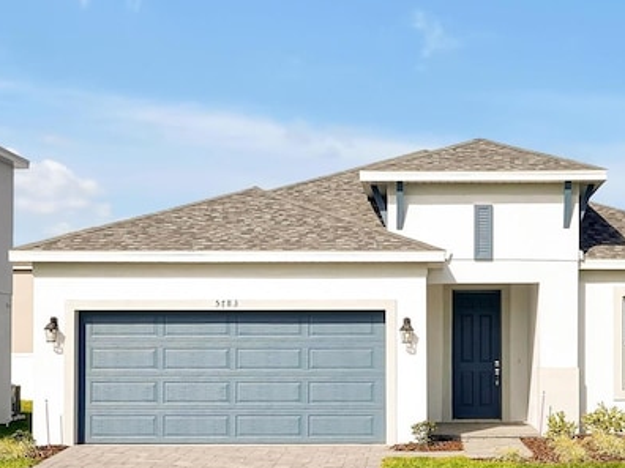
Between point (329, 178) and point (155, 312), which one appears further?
point (329, 178)

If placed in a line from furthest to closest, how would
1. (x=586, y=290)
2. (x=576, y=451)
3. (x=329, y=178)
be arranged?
(x=329, y=178) > (x=586, y=290) > (x=576, y=451)

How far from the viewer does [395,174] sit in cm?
1862

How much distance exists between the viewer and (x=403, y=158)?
772 inches

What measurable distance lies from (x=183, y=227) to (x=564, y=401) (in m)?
7.65

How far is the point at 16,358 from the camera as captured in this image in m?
34.7

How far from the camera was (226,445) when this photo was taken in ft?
57.0

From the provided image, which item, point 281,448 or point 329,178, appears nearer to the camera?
point 281,448

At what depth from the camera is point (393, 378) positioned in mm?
17223

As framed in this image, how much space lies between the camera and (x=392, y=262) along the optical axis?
17.4 metres

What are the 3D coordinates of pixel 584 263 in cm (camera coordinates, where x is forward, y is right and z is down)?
(1858, 506, 55)

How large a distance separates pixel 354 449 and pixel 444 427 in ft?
10.1

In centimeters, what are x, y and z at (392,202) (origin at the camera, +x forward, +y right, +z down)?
(1899, 149, -59)

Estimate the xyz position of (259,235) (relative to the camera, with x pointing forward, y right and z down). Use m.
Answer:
(18.18, -0.94, 0.03)

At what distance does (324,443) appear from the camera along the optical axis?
681 inches

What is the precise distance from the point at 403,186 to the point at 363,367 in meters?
3.59

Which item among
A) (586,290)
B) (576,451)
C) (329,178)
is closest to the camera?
(576,451)

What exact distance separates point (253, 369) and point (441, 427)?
4034 mm

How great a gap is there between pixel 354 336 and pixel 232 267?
242cm

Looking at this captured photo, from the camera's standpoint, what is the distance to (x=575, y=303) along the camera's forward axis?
18.5 meters

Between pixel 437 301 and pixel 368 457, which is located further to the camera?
pixel 437 301

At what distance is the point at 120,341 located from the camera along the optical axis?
1779 cm

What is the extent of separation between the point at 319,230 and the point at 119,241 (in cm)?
351
